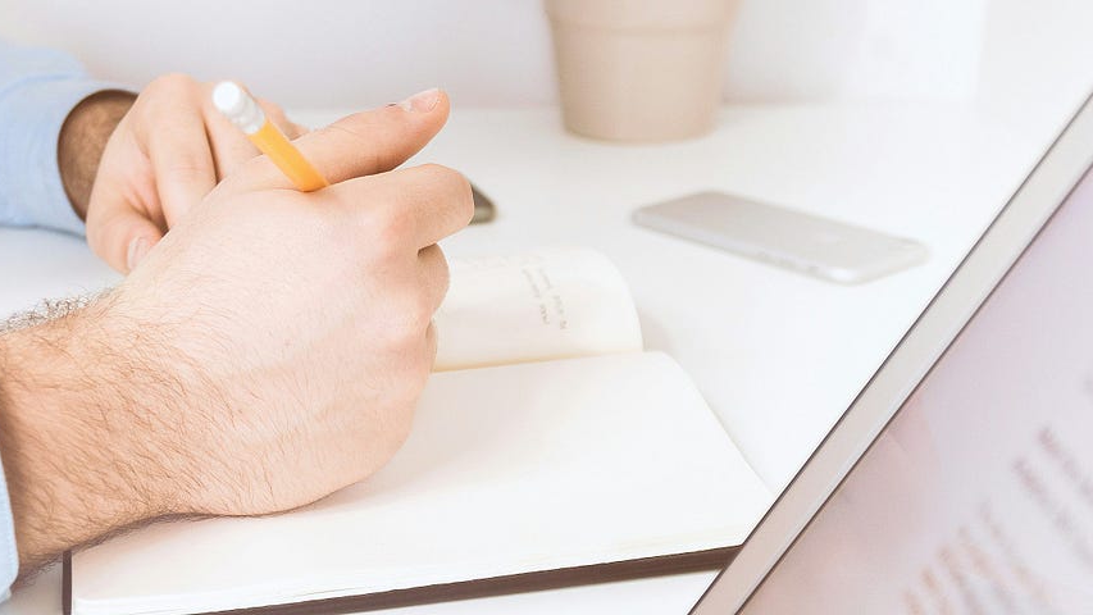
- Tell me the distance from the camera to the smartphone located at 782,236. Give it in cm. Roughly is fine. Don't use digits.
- Sixty-six centimetres.
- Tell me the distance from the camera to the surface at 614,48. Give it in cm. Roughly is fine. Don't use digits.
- Eighty-two centimetres.
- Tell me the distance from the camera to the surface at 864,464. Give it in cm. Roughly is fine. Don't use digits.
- Thirty-five centimetres.
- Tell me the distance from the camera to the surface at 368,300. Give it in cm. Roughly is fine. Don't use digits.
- Forty-five centimetres.
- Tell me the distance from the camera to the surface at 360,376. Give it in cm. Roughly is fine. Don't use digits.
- Forty-five centimetres.
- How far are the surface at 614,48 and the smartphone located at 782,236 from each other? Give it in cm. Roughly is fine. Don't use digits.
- Nineteen centimetres.
